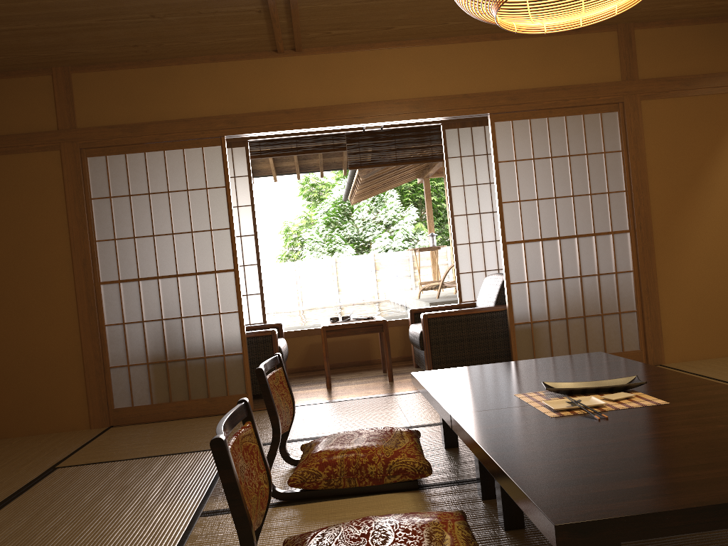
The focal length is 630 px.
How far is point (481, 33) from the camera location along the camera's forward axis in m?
4.50

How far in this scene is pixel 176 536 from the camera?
7.48 feet

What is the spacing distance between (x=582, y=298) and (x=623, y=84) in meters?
1.58

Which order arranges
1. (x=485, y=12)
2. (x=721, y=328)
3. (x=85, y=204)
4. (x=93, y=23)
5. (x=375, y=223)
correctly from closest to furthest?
(x=485, y=12)
(x=93, y=23)
(x=85, y=204)
(x=721, y=328)
(x=375, y=223)

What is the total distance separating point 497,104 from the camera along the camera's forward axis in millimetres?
4514

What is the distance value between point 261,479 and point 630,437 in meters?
1.03

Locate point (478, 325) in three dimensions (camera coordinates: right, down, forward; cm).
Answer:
(89, 31, 489)

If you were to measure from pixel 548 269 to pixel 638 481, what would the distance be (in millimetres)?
6789

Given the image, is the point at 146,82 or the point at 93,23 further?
the point at 146,82

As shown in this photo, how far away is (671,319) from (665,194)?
0.92 m

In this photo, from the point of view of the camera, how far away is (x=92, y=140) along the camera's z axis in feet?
14.2

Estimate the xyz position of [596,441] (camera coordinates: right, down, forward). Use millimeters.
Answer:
(639, 427, 1730)

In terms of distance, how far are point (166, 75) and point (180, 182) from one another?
375 centimetres

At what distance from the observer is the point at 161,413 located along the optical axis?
441 cm

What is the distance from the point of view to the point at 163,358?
288 inches

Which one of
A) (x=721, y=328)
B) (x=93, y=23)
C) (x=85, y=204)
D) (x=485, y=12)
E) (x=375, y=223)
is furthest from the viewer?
(x=375, y=223)

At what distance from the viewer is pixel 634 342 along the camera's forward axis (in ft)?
24.4

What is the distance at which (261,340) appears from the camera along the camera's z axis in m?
4.79

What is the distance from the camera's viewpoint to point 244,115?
4397 mm

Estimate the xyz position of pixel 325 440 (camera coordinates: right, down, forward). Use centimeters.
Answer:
(-17, 69, 282)

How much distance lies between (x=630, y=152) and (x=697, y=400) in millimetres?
2988

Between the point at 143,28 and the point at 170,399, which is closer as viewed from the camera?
the point at 143,28

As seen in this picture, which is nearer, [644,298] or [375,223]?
[644,298]
